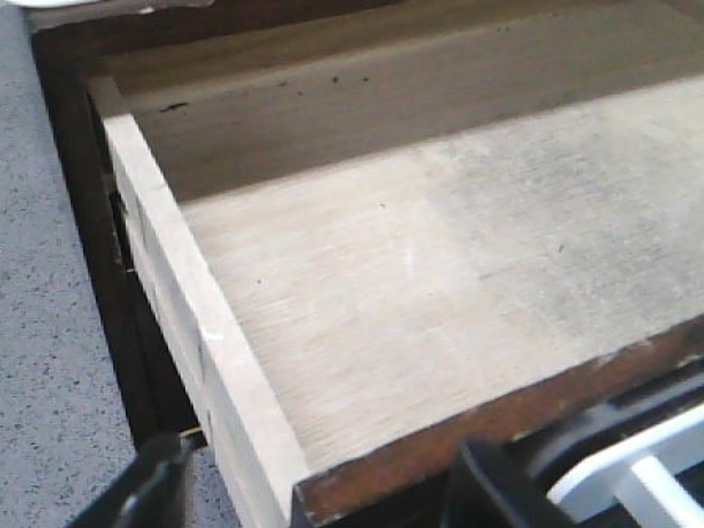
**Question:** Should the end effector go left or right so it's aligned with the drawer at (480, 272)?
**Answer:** Right

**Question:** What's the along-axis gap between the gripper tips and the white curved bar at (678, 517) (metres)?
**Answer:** 0.019 m

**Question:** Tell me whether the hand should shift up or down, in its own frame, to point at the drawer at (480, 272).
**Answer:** Down

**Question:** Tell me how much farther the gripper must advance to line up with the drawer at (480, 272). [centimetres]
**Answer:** 17.0 cm

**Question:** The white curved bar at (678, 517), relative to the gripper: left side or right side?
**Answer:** Right

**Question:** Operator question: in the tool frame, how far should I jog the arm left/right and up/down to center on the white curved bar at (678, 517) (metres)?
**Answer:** 0.065 m to the right; 0.020 m down

